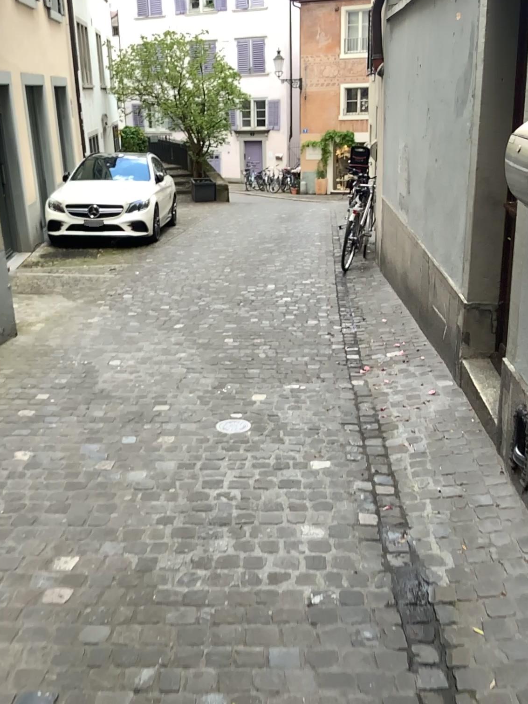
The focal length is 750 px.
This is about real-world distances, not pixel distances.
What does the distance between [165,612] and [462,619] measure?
3.14 ft

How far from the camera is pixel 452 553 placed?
2.76 metres

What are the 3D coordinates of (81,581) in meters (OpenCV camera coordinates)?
(-0.65, 0.82, 2.65)

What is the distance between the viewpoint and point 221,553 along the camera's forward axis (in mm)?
2830

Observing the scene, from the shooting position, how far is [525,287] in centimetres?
308

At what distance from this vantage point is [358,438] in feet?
12.6

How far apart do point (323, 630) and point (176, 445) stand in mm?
1580

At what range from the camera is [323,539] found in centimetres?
292

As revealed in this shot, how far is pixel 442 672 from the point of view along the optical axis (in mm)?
2187

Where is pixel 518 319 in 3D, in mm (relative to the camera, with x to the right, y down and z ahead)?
(1066, -138, 3165)

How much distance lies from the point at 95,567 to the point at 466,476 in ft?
5.35

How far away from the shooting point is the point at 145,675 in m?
2.19

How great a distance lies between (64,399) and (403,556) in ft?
7.88

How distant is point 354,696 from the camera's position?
2108mm

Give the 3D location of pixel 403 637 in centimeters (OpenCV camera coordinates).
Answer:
(43, 89, 235)

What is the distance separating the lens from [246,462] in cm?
359
